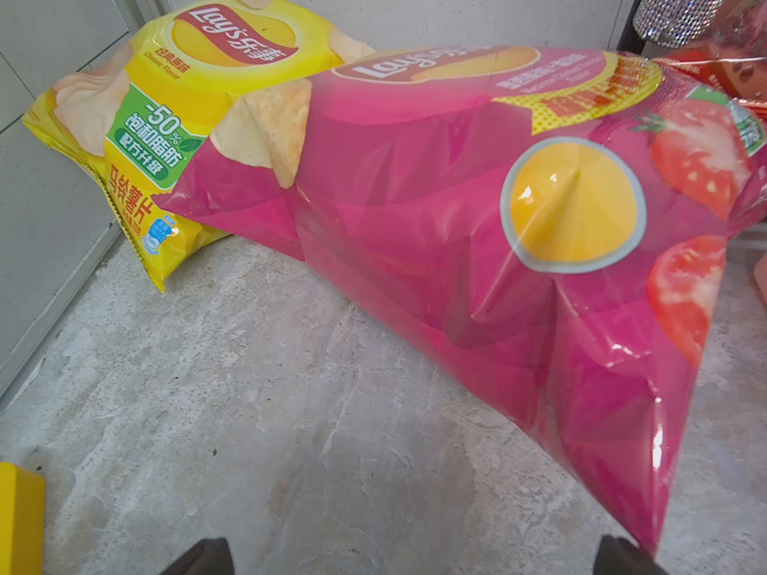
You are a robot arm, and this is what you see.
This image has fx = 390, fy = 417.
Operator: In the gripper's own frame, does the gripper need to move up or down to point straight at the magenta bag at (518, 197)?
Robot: up
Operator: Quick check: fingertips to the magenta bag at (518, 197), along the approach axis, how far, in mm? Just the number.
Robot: 46
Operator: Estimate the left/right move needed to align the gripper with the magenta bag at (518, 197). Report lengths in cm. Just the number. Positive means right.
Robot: 2.7
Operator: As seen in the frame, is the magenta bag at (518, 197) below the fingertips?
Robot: no
